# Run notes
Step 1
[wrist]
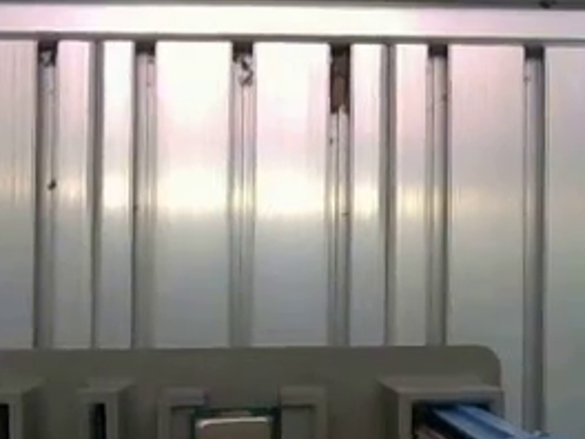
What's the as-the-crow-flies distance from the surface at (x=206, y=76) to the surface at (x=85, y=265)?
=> 92 mm
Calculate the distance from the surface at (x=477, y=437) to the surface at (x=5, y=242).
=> 209 mm
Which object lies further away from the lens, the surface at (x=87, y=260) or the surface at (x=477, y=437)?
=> the surface at (x=87, y=260)
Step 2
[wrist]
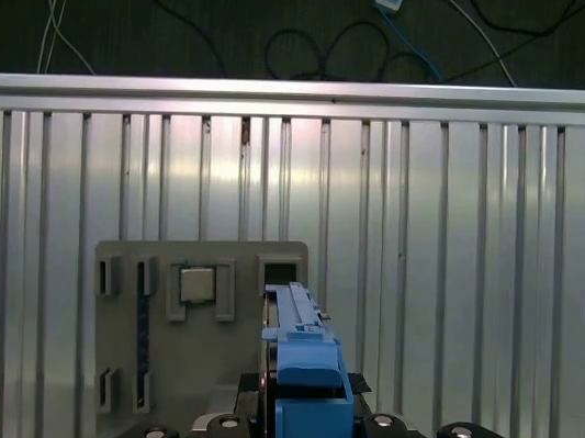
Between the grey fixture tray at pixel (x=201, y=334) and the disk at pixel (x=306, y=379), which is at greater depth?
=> the grey fixture tray
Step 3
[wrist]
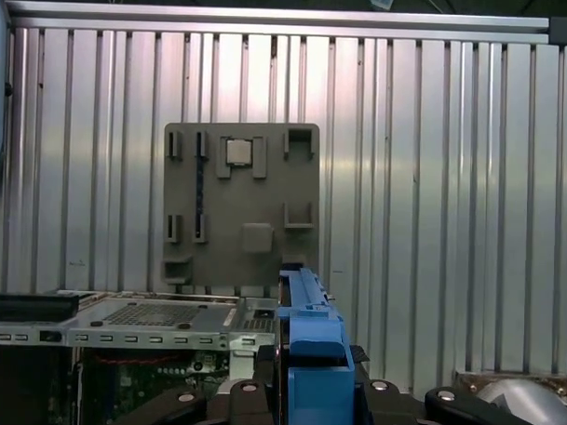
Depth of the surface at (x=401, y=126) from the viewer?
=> 507 mm
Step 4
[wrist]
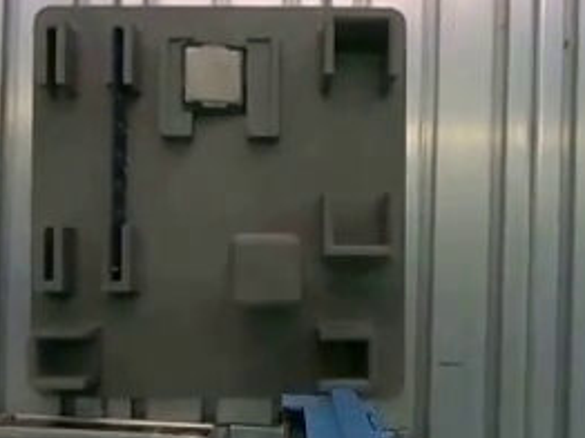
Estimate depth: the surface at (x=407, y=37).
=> 510 mm
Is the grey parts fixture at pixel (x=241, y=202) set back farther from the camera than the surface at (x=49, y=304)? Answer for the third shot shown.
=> yes
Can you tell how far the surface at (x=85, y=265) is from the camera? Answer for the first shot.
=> 356 mm
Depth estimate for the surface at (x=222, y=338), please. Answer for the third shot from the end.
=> 419 mm
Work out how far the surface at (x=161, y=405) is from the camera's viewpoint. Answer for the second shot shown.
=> 414 mm
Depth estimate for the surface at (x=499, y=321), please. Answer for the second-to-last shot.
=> 498 mm
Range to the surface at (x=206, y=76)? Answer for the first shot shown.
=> 366 mm
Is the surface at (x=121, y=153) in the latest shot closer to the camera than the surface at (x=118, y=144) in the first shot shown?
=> no
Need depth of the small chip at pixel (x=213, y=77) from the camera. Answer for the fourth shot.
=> 489 mm
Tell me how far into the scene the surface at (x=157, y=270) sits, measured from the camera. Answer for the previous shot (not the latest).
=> 497 mm
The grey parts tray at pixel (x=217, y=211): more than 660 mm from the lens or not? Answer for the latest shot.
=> no
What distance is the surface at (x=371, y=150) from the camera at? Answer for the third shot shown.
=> 509 mm
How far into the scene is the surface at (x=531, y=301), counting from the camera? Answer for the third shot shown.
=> 499 mm
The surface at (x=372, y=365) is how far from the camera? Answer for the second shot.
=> 436 mm
